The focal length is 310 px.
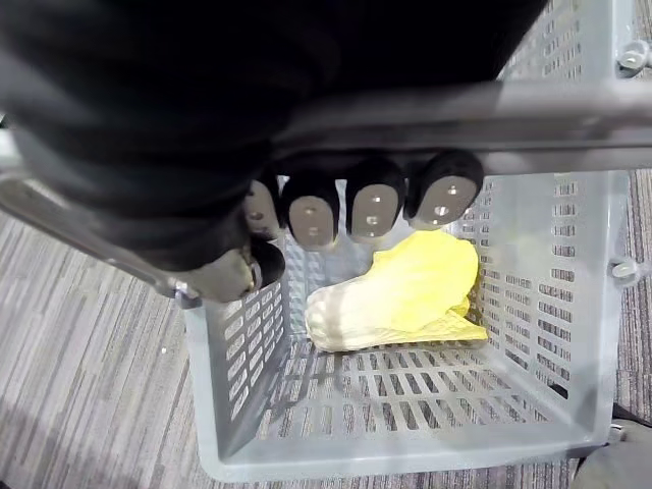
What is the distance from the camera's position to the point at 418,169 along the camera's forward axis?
84 millimetres

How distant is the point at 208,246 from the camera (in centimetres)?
6.8

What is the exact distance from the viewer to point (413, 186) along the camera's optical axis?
0.290 feet

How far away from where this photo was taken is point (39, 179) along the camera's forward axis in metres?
0.051

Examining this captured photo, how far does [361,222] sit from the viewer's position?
91mm

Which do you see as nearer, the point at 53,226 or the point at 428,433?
the point at 53,226

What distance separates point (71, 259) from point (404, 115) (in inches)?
37.90

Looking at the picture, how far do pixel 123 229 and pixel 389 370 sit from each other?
0.271 meters

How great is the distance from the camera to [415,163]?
0.082 metres

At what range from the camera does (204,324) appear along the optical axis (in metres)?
0.183

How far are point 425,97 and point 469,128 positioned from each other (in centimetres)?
1.3

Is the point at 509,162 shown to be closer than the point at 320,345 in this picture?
Yes

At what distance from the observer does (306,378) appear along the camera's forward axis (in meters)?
0.281

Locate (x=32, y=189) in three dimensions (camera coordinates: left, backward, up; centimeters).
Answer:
(6.9, -7.4, 1.6)

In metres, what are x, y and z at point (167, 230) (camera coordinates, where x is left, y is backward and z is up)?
(0.030, -0.061, 0.005)

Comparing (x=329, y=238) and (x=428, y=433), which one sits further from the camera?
(x=428, y=433)

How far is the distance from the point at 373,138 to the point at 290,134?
0.065 ft
